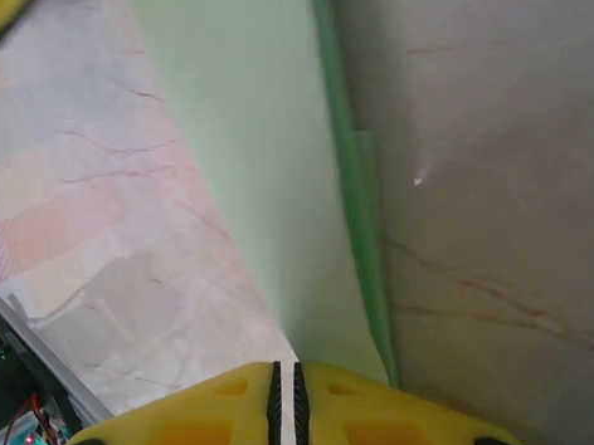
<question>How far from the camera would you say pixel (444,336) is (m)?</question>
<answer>Around 0.073 meters.</answer>
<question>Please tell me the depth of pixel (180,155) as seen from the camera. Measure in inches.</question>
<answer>Approximately 4.0 inches.</answer>
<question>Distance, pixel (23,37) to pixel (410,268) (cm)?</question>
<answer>Looks like 12.7 centimeters.</answer>
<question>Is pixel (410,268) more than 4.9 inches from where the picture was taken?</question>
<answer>no</answer>
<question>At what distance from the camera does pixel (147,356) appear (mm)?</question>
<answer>Approximately 184 millimeters.</answer>
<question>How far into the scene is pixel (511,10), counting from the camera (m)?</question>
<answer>The camera is 0.047 meters from pixel (511,10).</answer>
